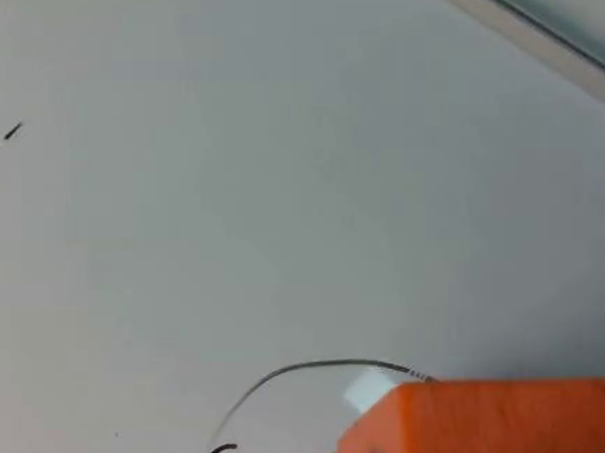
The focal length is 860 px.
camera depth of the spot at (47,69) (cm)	29.5
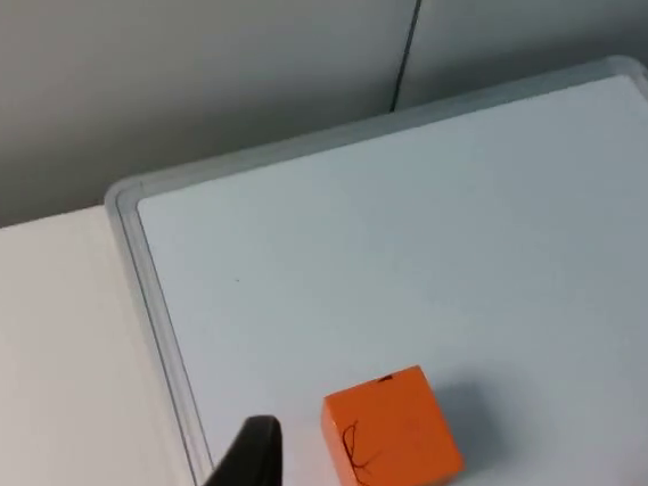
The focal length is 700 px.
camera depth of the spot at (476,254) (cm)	43.6
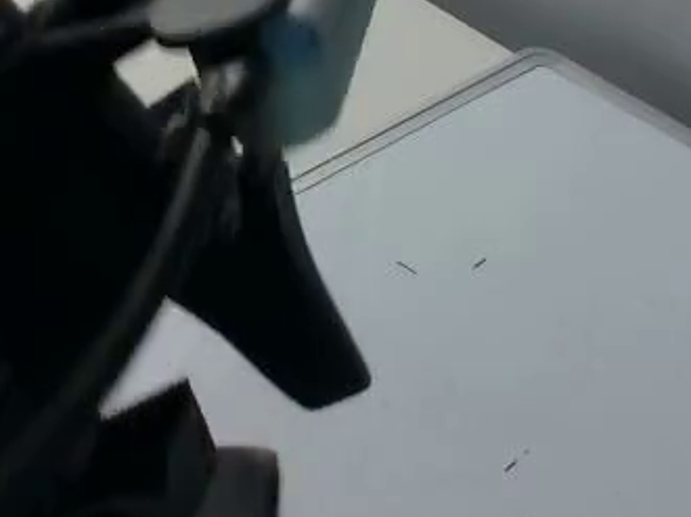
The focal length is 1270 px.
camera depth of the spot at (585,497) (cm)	59.0
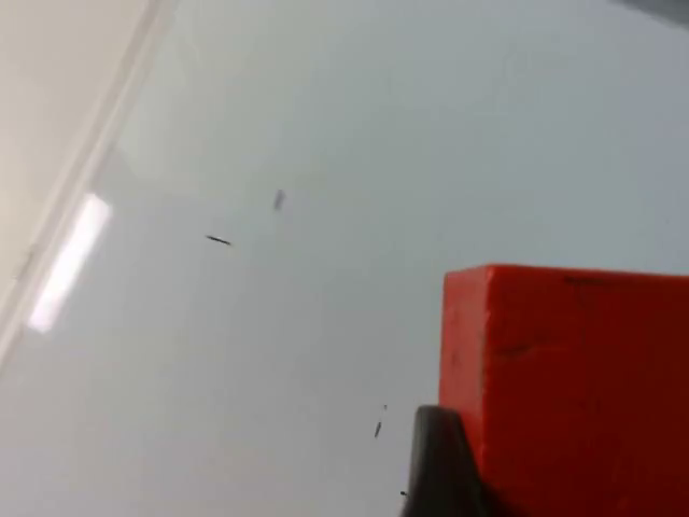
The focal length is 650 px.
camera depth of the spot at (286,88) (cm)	36.0
